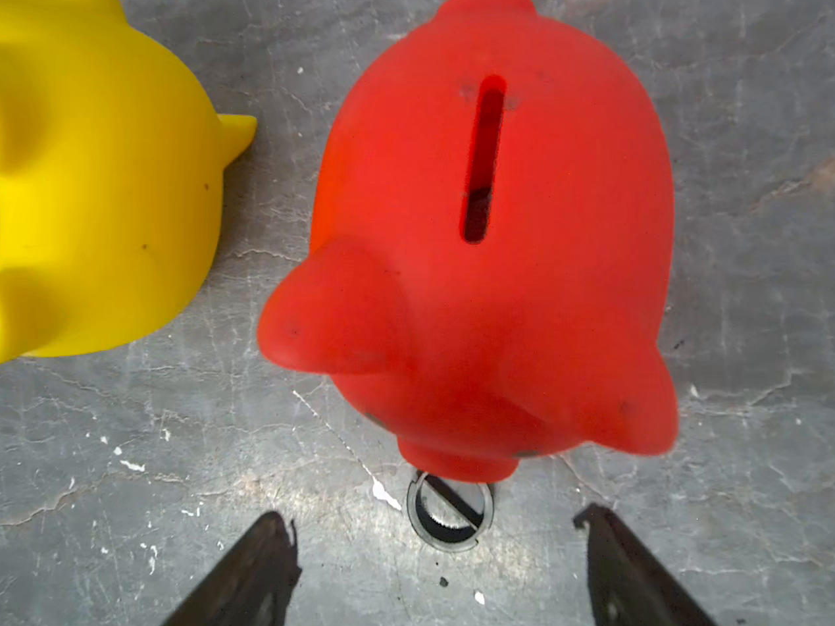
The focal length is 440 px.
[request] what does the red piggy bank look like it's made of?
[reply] It looks like matte plastic or vinyl.
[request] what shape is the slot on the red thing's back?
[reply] long, narrow, with rounded ends
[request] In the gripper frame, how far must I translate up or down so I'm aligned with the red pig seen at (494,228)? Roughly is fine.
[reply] Jog 2 in up.
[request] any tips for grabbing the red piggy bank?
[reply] Open wide and grip it across the sides of its rounded body, keeping clear of the ears that stick out.
